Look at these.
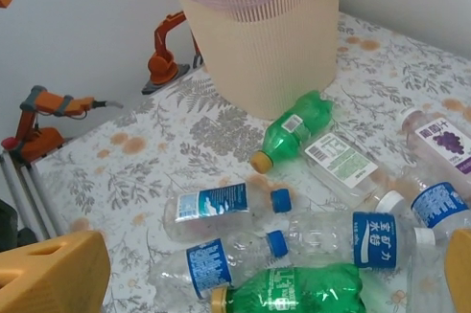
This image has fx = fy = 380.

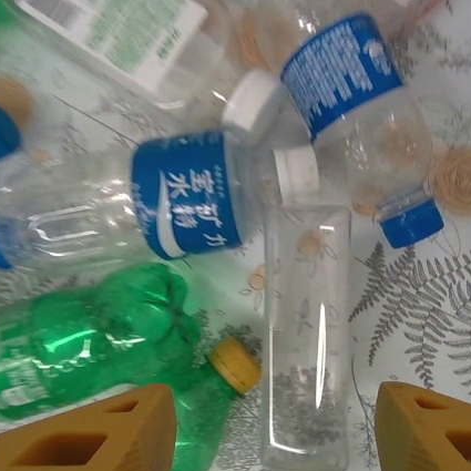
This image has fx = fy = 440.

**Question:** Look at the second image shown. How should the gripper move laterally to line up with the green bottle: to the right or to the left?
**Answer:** left

